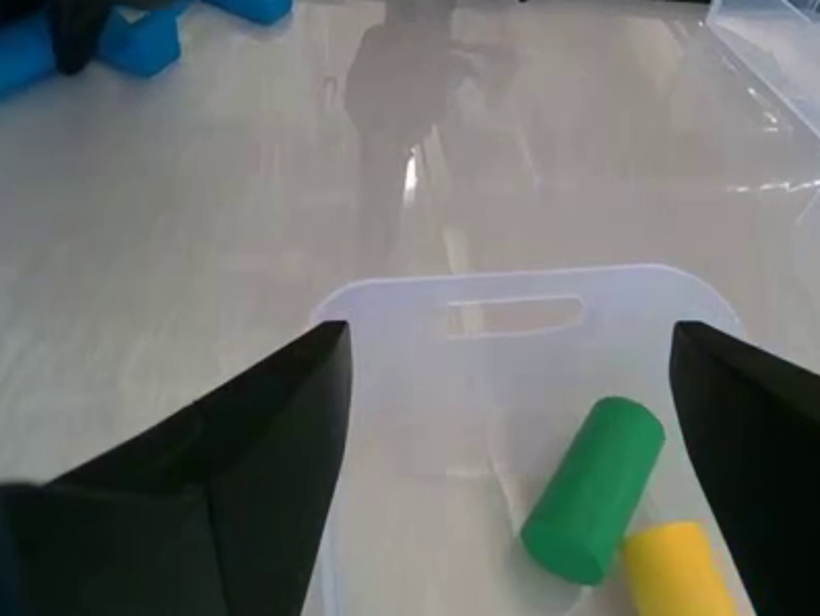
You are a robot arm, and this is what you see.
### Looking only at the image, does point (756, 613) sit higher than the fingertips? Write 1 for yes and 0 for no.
0.

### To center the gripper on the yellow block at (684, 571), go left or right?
Right for the yellow block at (684, 571).

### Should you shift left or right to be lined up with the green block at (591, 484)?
That's right.

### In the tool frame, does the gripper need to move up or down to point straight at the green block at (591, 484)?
In the end effector's frame, pointing straight at the green block at (591, 484) requires the gripper to move down.

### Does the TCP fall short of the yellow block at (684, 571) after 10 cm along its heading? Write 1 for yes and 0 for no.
0

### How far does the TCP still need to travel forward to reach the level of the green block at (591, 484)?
The green block at (591, 484) is 0.087 m ahead.

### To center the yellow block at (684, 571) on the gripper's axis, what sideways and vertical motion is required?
The gripper should go 0.065 m right and 0.115 m down.

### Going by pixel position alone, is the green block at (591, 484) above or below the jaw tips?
In the image, the green block at (591, 484) is below the jaw tips.

